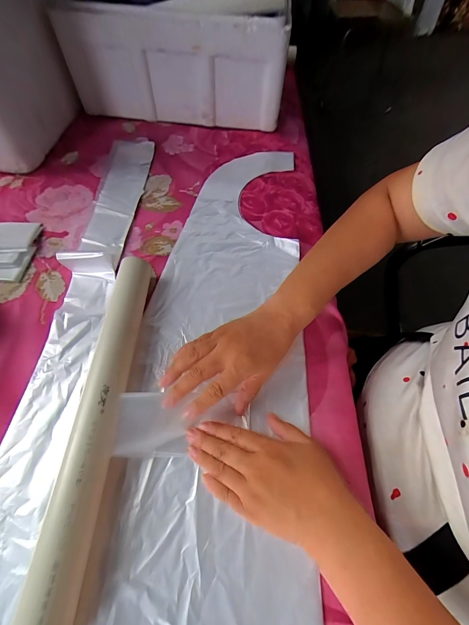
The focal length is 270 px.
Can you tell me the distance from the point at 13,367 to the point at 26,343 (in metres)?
0.031

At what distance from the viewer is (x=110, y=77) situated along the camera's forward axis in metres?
0.518

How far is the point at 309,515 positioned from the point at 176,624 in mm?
136

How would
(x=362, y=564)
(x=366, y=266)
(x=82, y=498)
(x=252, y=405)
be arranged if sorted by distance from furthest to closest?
(x=366, y=266), (x=252, y=405), (x=82, y=498), (x=362, y=564)

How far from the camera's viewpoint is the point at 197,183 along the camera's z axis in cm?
48.1

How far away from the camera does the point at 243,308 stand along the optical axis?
357 millimetres

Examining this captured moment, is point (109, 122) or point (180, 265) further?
point (109, 122)

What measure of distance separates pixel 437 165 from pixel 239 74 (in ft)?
1.399

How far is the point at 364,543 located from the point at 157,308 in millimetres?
304

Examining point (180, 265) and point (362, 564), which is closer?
point (362, 564)

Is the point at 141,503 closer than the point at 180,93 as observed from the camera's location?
Yes

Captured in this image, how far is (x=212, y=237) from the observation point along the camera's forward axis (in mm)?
414

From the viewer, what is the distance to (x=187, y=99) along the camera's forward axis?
1.773 feet

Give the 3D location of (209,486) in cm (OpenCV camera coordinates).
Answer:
(-2.3, 15.9, 23.6)

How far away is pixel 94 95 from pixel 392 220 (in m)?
0.609

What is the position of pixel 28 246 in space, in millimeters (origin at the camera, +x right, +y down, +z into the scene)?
(-285, -88, 383)

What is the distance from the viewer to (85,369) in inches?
11.86

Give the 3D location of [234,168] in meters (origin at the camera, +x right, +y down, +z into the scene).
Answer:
(0.000, -0.255, 0.503)

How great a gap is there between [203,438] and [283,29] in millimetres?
638

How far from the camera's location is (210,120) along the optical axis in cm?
55.4

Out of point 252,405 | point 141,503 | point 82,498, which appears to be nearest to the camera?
point 82,498

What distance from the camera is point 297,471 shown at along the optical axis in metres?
0.217

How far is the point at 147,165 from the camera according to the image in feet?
1.603
